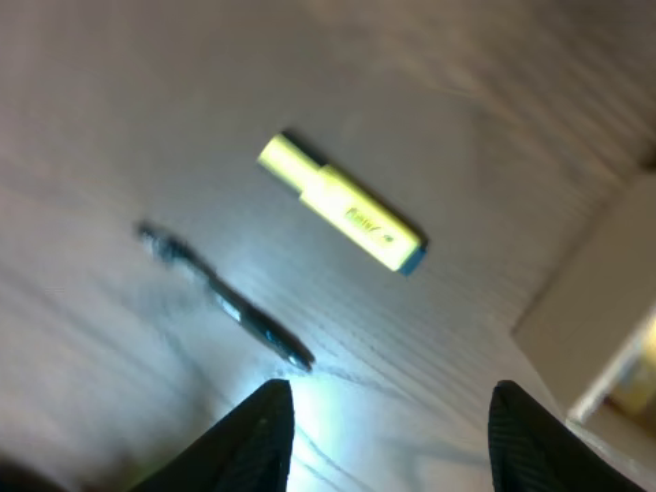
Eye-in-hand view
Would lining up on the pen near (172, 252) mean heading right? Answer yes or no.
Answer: no
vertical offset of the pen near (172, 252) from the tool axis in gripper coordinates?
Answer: down by 5.6 centimetres
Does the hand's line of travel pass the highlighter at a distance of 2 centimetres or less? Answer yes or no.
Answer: no
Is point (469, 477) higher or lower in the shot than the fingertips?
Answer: lower
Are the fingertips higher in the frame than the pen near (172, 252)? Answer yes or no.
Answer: no
